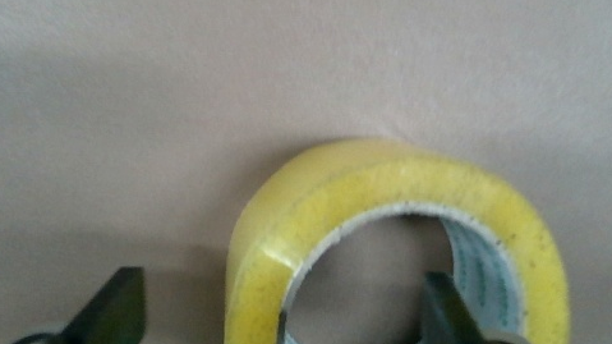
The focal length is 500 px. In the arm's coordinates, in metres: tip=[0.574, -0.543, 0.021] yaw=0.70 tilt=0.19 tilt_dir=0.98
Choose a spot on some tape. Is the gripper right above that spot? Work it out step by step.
Tape: at (286, 242)
Where the gripper would land: (284, 300)
Offset right in the image ~ -0.002 m
Offset up in the image ~ 0.028 m
Image right, in the arm's axes = (cos(yaw), sin(yaw)) = (cos(0.70), sin(0.70)) = (0.765, 0.644)
Image up, in the arm's axes = (-sin(yaw), cos(yaw)) = (-0.644, 0.765)
Move = offset right * image right + offset up * image up = -0.002 * (0.765, 0.644) + 0.028 * (-0.644, 0.765) = (-0.020, 0.020) m
Goal = tip + move = (0.574, -0.543) + (-0.020, 0.020) = (0.554, -0.523) m
Distance to move = sqrt((-0.020)**2 + 0.020**2) = 0.028 m
Lined up (within 0.02 m)? 0.028 >= 0.02, so no
